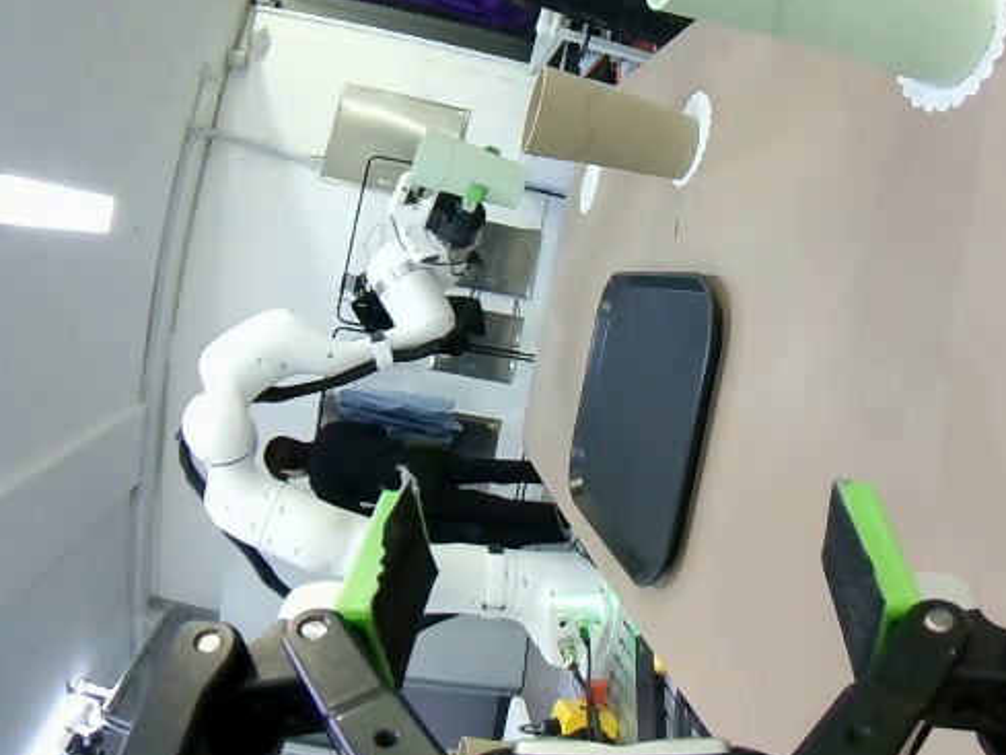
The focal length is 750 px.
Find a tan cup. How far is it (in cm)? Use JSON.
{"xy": [581, 120], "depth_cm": 65.1}
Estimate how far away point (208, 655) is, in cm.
8.5
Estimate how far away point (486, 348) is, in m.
4.41
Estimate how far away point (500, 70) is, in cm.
448.5
